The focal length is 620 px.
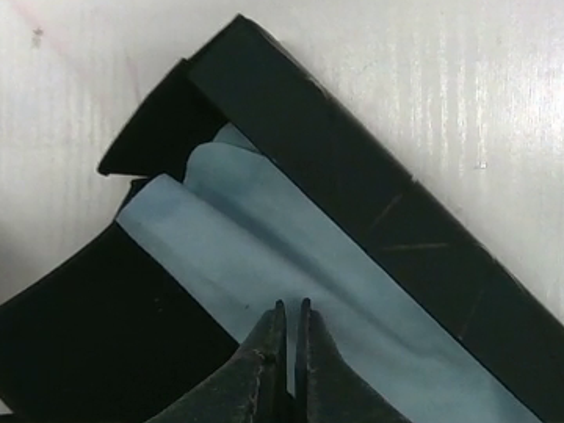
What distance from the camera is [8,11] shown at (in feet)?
0.62

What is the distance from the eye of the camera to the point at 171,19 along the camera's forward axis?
0.17 meters

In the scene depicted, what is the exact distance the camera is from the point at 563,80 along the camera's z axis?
0.15 meters

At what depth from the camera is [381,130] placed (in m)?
0.16

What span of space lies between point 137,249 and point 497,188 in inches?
3.70

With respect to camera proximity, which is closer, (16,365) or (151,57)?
(16,365)

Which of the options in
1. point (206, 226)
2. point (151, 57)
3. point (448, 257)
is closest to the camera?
point (448, 257)

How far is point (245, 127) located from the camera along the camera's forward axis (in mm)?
140

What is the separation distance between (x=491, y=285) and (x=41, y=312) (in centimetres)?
10.9

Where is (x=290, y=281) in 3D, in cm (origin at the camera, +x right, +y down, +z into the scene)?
(0.2, 1.7, 14.9)

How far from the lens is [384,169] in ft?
0.45

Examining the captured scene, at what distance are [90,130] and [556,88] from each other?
0.13 meters

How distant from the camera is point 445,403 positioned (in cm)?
14.3

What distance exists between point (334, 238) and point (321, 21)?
0.06 m

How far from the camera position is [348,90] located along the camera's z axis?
16.4 cm

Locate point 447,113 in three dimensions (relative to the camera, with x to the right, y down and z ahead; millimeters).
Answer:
(43, -25, 158)

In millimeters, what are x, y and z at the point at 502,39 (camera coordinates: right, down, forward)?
(55, -43, 153)

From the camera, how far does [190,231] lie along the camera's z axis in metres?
0.15

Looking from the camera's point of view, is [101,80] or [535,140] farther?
[101,80]

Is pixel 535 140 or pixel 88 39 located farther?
pixel 88 39

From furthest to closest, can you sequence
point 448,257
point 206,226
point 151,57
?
point 151,57 > point 206,226 > point 448,257
